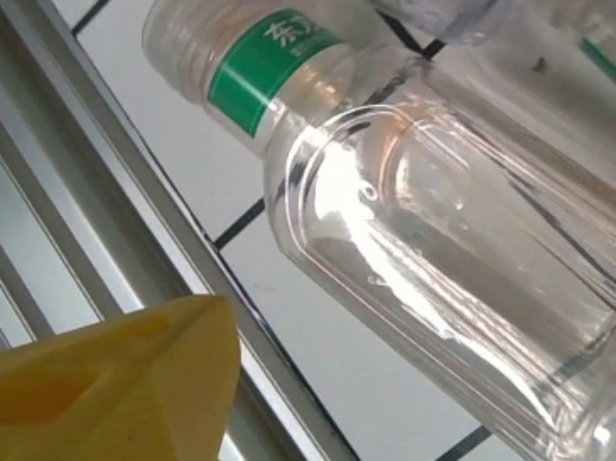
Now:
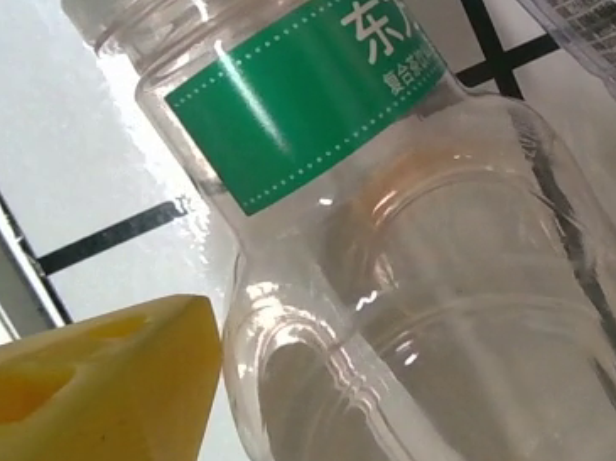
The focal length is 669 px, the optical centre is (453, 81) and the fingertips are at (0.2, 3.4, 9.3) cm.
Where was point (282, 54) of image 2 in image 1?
[241, 56]
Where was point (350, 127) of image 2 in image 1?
[278, 76]
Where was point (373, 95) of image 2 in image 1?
[286, 59]
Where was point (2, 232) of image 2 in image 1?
[194, 228]
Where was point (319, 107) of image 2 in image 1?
[261, 74]
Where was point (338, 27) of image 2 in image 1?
[263, 36]
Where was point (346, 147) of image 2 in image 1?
[278, 84]
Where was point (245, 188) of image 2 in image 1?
[247, 122]
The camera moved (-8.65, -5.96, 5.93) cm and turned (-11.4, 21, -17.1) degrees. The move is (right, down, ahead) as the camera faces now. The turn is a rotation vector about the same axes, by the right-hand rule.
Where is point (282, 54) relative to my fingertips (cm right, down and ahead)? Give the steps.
Match in image 1: (241, 56)
Lens distortion: small
Without the rotation = (241, 56) rotated by (11.4, -21, 17.1) degrees = (-49, -222)
Disparity in x = -49 - 282 = -331 px
Pixels from centre = -49 - 453 = -502 px
Depth = (focal length × move right - pixels from centre × move ahead) / disparity = (669 × (-8.65) - (-502) × 5.93) / (-331) = (-5786.85 - (-2976.86)) / (-331) = -2809.99 / (-331) = 8.5 cm
Right of the camera = (x - centre x) × depth / focal length = (282 - 453) × 8.5 / 669 = -2.2 cm
Down from the camera = (y - centre y) × depth / focal length = (54 - 81) × 8.5 / 669 = -0.3 cm
Offset = (right, down, depth) - fingertips = (-2.2, -0.3, 8.5) - (0.2, 3.4, 9.3) = (-2.4, -3.7, -0.8) cm
Would closing now pinch that exact spot? no
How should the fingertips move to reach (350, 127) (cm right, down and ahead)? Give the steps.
Match in image 1: (278, 76)
Lens distortion: small
Without the rotation = (278, 76) rotated by (11.4, -21, 17.1) degrees = (-1, -179)
Disparity in x = -1 - 350 = -351 px
Pixels from centre = -1 - 453 = -454 px
Depth = (focal length × move right - pixels from centre × move ahead) / disparity = (669 × (-8.65) - (-454) × 5.93) / (-351) = (-5786.85 - (-2692.22)) / (-351) = -3094.63 / (-351) = 8.8 cm
Right of the camera = (x - centre x) × depth / focal length = (350 - 453) × 8.8 / 669 = -1.4 cm
Down from the camera = (y - centre y) × depth / focal length = (127 - 81) × 8.8 / 669 = 0.6 cm
Offset = (right, down, depth) - fingertips = (-1.4, 0.6, 8.8) - (0.2, 3.4, 9.3) = (-1.6, -2.8, -0.5) cm
Would closing now pinch that exact spot? no
